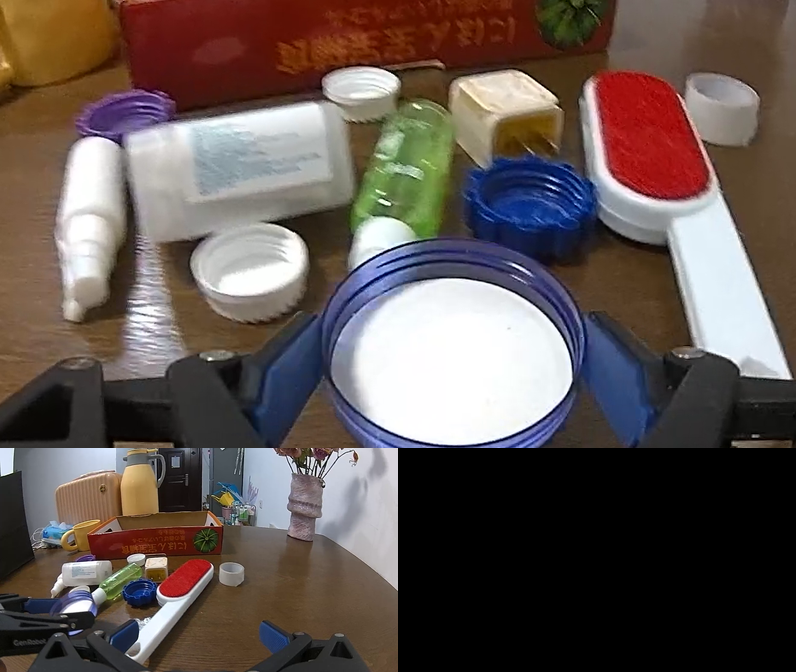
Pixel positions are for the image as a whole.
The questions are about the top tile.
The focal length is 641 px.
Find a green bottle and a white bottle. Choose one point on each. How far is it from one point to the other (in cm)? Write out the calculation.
Green bottle: pixel (408, 165), depth ≈ 26.1 cm
White bottle: pixel (238, 165), depth ≈ 22.3 cm
Gap across the image ≈ 6.0 cm
Depth gap = 26.1 - 22.3 = 3.8 cm
Distance = sqrt(gap across the image^2 + depth gap^2) = sqrt(6.0^2 + 3.8^2) = 7.1 cm
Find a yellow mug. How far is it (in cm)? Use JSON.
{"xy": [37, 22], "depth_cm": 36.3}
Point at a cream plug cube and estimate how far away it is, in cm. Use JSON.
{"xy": [506, 111], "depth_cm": 29.6}
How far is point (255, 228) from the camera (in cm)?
23.7
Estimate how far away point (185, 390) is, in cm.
8.7
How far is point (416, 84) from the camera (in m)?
0.39
